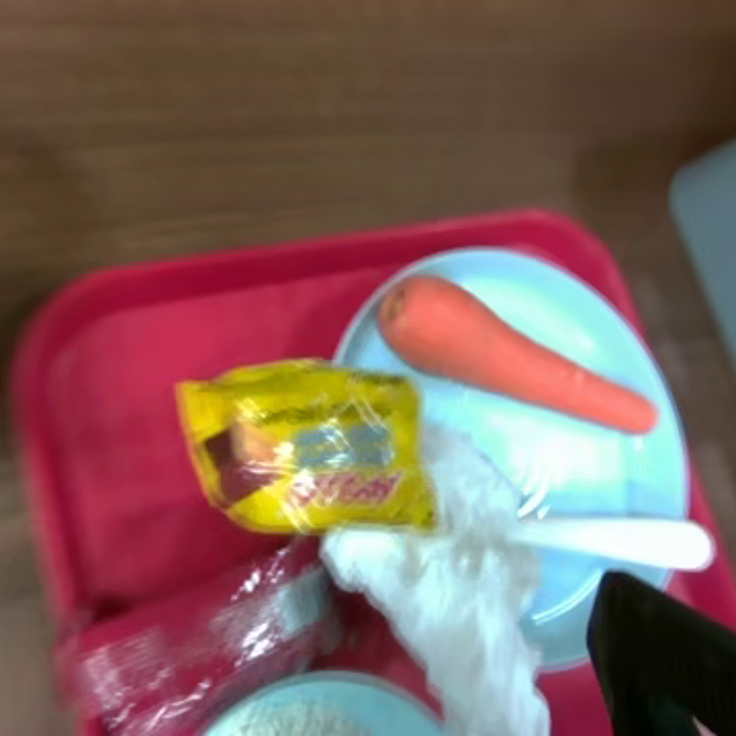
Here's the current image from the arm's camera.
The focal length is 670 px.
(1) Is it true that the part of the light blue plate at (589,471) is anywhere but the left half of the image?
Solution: yes
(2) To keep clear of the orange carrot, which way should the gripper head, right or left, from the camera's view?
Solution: left
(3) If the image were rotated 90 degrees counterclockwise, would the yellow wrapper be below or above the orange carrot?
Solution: below
